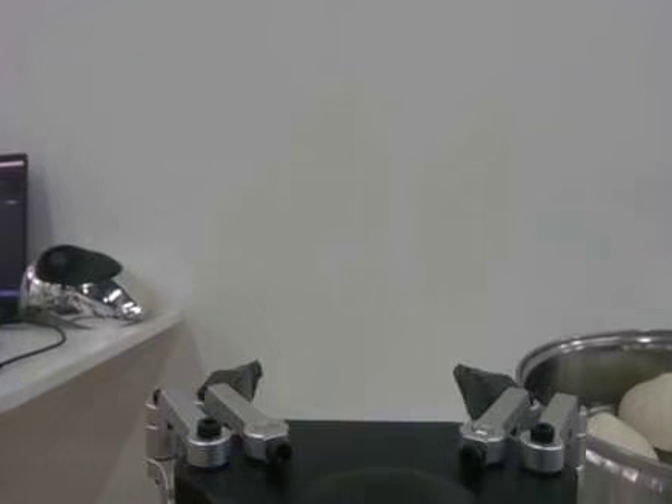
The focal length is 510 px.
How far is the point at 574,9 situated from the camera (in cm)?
64.0

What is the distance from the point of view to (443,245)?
0.71 metres

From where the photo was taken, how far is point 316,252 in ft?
2.46

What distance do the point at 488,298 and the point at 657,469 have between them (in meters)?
0.44

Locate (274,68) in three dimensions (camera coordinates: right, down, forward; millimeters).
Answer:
(-90, -269, 740)

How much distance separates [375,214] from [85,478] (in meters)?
0.68

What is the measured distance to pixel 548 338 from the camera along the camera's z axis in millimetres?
685

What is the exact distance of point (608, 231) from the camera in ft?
2.15

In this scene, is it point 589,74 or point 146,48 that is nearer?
point 589,74

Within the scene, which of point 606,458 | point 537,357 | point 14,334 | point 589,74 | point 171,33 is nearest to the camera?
point 606,458

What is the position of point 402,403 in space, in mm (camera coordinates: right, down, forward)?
(97, 222, 741)

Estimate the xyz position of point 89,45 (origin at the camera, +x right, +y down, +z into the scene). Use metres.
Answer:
(-0.394, -0.331, 0.807)

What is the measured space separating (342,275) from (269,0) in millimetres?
414

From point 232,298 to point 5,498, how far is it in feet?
1.96

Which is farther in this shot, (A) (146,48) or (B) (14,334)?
(A) (146,48)

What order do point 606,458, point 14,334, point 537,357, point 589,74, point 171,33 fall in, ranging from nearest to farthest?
point 606,458 → point 537,357 → point 589,74 → point 14,334 → point 171,33

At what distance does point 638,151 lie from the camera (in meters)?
0.64

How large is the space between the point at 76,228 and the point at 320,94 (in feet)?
1.52

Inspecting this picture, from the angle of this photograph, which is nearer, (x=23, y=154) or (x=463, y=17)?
(x=463, y=17)

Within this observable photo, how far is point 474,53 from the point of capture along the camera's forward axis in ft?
2.21

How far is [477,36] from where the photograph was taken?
0.67 meters

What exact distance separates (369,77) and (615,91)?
1.055ft

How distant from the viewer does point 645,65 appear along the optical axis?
2.055ft
